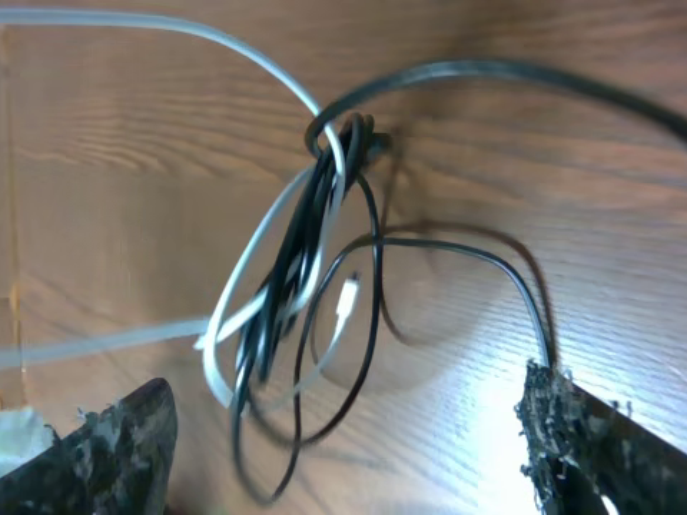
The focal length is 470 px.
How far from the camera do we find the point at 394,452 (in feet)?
1.007

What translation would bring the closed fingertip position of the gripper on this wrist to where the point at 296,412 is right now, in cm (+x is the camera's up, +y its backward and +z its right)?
(-8.8, -27.0, -3.5)

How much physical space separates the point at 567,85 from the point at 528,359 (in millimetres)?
137

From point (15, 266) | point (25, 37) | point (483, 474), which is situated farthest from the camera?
point (15, 266)

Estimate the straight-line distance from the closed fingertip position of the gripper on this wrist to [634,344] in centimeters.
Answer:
17.7

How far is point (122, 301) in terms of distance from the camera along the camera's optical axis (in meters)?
0.547

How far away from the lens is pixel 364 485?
1.073 ft

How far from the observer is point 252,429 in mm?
405

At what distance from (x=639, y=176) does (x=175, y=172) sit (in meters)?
0.381

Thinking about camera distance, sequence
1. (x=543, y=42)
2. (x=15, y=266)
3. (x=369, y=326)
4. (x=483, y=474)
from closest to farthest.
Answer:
1. (x=543, y=42)
2. (x=483, y=474)
3. (x=369, y=326)
4. (x=15, y=266)

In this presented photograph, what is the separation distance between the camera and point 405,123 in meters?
0.277

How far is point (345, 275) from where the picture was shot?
31.9 cm

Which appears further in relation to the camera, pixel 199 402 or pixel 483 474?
pixel 199 402

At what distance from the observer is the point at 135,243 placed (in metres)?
0.511

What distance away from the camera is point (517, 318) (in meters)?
0.245

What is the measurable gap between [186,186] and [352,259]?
8.15 inches

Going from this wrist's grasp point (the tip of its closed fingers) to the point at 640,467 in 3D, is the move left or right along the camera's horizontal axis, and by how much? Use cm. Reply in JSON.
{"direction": "right", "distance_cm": 4.5}

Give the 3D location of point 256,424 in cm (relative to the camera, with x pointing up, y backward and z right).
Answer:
(-14.4, -39.9, -7.5)

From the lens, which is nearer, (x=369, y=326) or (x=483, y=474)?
(x=483, y=474)

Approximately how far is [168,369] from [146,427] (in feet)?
1.426

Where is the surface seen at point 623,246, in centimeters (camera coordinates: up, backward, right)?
(0.5, -21.1, 12.7)

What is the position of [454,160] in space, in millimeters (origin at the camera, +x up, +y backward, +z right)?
(54, -259, 61)

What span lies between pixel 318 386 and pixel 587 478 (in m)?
0.276

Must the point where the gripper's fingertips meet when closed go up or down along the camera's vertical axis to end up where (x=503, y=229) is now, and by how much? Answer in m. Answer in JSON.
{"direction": "up", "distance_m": 0.049}

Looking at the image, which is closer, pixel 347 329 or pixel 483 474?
pixel 483 474

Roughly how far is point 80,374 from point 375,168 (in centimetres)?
58.3

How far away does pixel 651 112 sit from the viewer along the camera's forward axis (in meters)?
0.199
